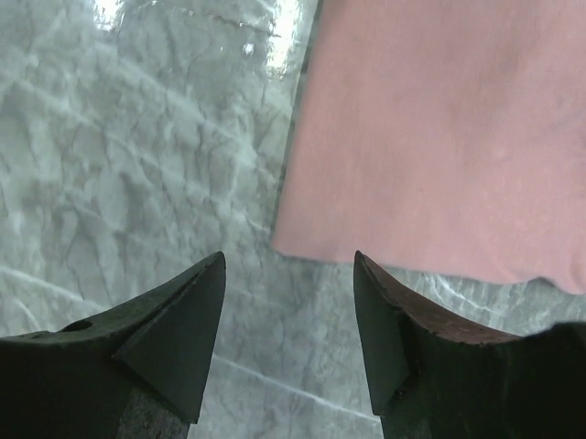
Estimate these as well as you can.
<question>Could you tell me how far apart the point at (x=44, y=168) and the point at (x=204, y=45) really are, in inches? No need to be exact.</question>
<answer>3 in.</answer>
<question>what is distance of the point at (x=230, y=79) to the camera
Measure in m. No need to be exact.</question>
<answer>0.15 m.</answer>
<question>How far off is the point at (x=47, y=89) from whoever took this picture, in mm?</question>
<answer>142 mm.</answer>
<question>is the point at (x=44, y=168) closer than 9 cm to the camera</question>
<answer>No.</answer>
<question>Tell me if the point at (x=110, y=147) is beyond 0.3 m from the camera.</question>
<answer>No.</answer>
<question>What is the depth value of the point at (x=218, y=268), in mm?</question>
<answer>136 mm.</answer>
